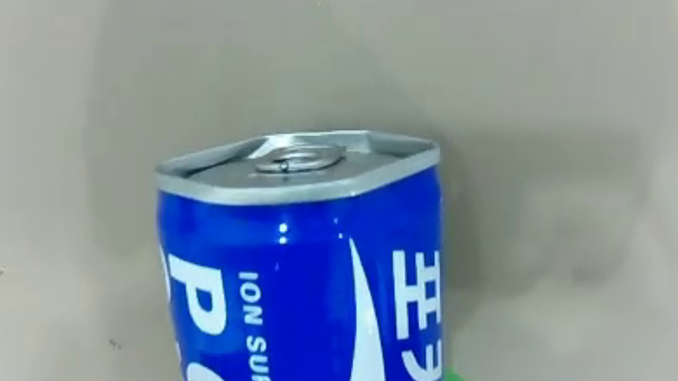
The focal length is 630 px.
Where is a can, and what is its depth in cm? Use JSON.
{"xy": [299, 240], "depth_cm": 9.0}
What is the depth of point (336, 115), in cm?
14.9
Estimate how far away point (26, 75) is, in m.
0.15
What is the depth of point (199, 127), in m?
0.15
